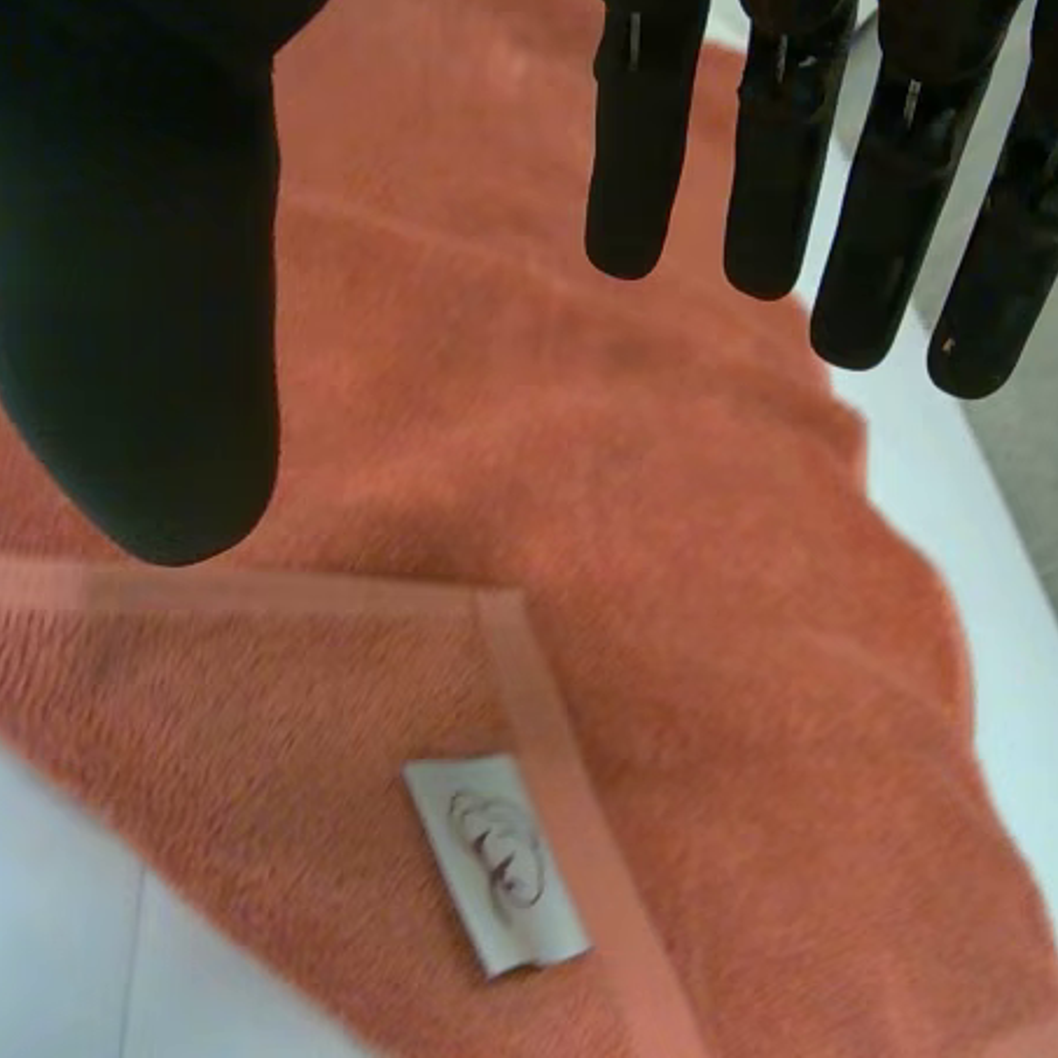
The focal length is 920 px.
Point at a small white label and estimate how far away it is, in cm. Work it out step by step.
Pixel: (493, 858)
Opposite edges: (455, 762), (538, 963)
Size in the image = sqrt((538 - 455)**2 + (963 - 762)**2) = 217 px
Physical size ~ 5.3 cm
Distance = focal length * physical size / size in the image = 920 * 5.3 / 217 = 22.5 cm
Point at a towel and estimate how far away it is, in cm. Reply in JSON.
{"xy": [795, 872], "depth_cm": 30.1}
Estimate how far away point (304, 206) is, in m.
0.325
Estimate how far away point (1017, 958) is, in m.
0.352
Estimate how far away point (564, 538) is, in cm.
31.6
